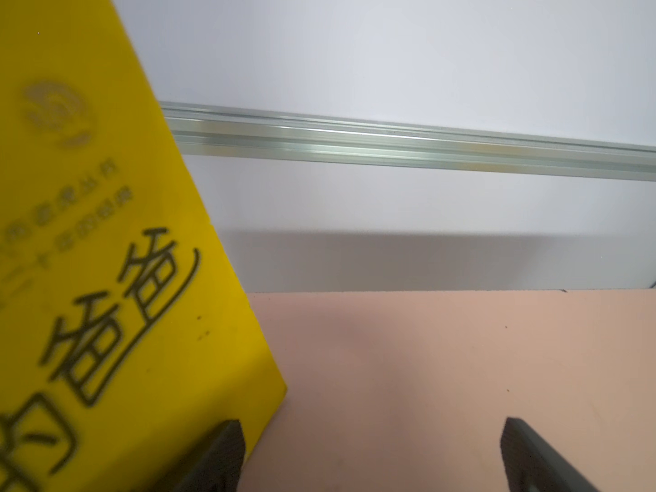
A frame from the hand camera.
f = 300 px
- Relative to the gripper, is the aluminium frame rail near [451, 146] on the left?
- No.
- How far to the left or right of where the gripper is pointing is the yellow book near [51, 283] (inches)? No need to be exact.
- Left by 2 in.
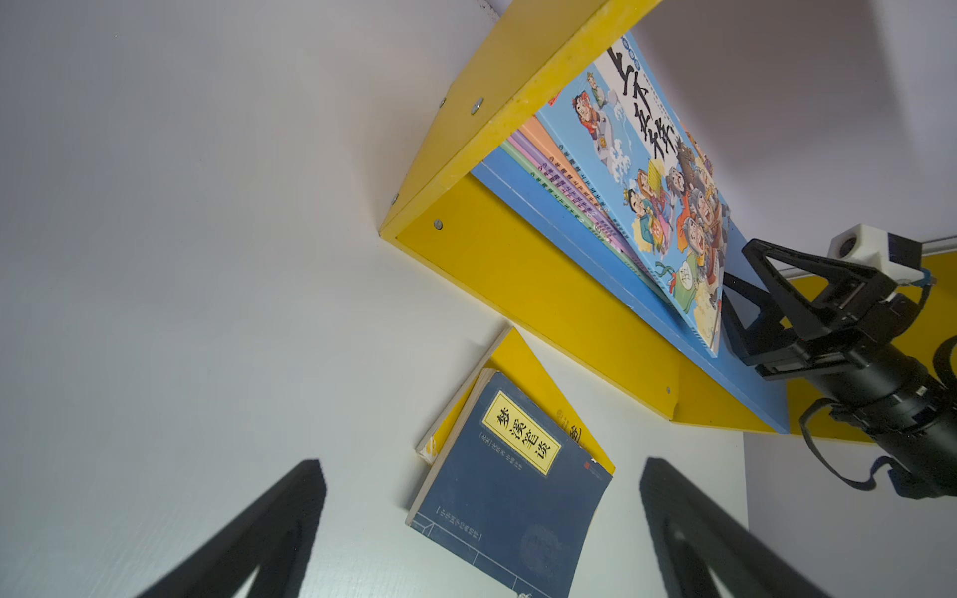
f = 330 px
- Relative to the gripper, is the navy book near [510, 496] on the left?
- No.
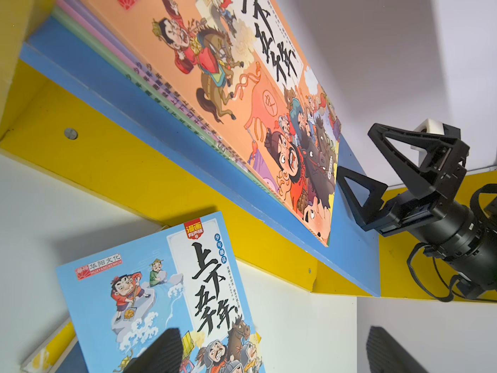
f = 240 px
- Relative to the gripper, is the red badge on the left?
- Yes.
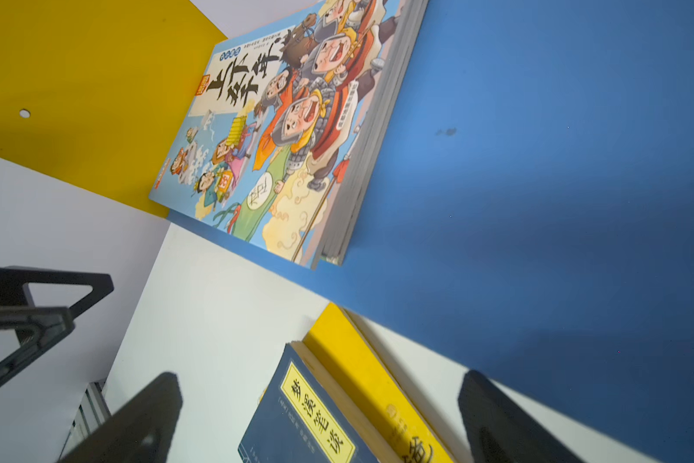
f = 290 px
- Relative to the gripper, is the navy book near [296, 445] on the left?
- Yes.
